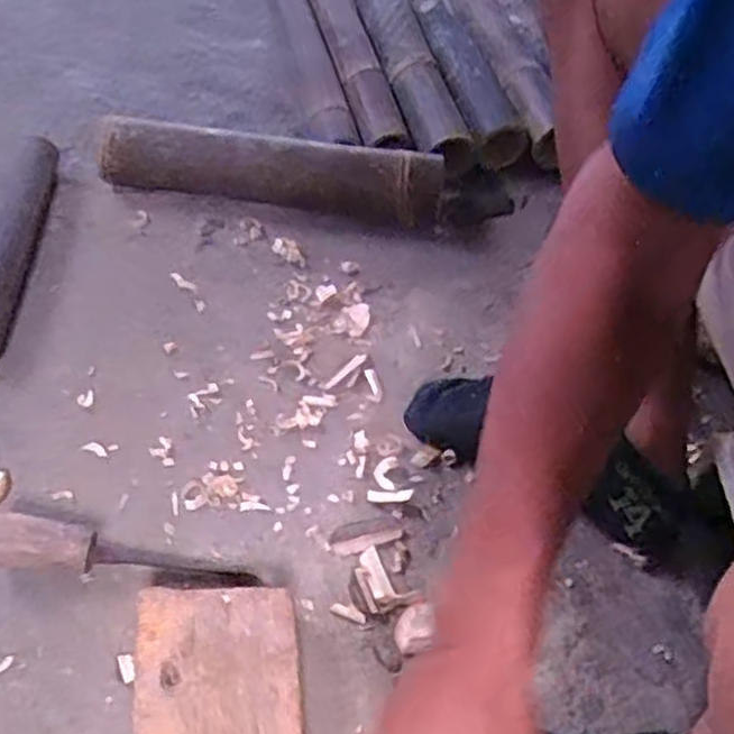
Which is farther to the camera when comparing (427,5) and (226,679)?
(427,5)

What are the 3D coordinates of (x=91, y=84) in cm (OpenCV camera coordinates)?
(-36.1, -36.9, 99.7)

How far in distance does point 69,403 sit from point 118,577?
19.1 centimetres

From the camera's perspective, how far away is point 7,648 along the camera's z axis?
57.1 cm

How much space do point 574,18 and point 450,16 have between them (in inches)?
24.38

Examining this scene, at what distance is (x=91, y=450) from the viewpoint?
0.68 metres

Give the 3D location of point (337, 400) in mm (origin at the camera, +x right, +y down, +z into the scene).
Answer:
(-28, 31, 727)

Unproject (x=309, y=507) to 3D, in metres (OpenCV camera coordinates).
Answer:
(-0.050, 0.120, 0.658)

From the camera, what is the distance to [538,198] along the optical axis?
2.939 feet

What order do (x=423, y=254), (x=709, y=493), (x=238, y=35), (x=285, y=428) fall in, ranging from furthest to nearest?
(x=238, y=35) → (x=423, y=254) → (x=285, y=428) → (x=709, y=493)

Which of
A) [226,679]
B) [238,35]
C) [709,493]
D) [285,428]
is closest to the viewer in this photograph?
[226,679]

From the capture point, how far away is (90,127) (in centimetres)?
93.8

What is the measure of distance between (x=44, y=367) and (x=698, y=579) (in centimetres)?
61.4

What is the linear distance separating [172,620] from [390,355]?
0.34 meters

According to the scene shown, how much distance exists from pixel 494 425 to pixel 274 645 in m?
0.26

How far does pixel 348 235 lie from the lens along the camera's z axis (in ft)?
2.80

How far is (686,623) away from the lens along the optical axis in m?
0.61

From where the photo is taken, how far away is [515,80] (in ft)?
3.07

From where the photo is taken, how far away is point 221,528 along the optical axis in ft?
2.11

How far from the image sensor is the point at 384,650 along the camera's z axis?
59.3cm

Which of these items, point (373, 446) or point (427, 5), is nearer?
point (373, 446)

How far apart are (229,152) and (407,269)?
233 millimetres

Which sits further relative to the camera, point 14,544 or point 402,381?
point 402,381
